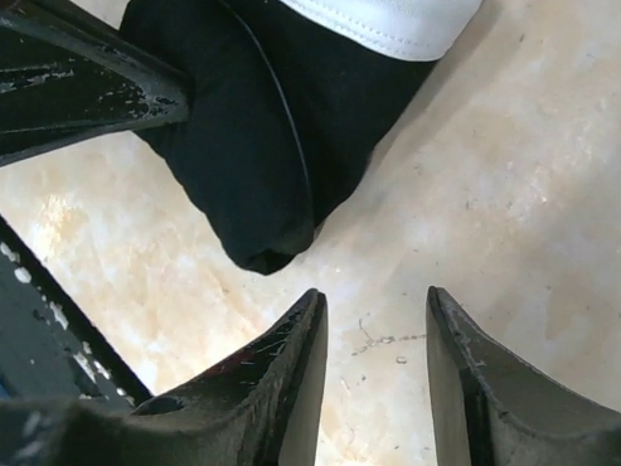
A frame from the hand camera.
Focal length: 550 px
How much more depth does the point at 35,197 have than the point at 363,285 (mm)?
=> 100 millimetres
How much more depth does the point at 117,119 have than the point at 557,295 (mm)?
=> 39 millimetres
depth from camera for the point at 329,47
Answer in mm.
=> 153 millimetres
Estimate how far the point at 408,202 lies from the point at 329,47 in the physical scene. Answer in mm.
=> 53 millimetres
